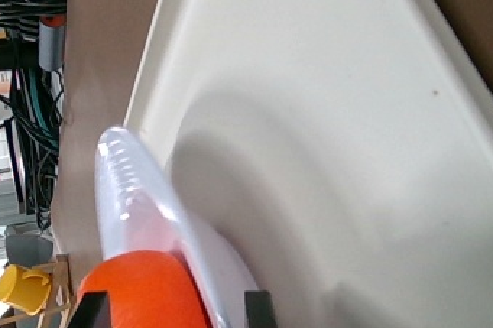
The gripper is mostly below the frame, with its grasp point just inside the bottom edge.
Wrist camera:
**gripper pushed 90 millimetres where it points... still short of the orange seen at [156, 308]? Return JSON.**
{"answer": false}

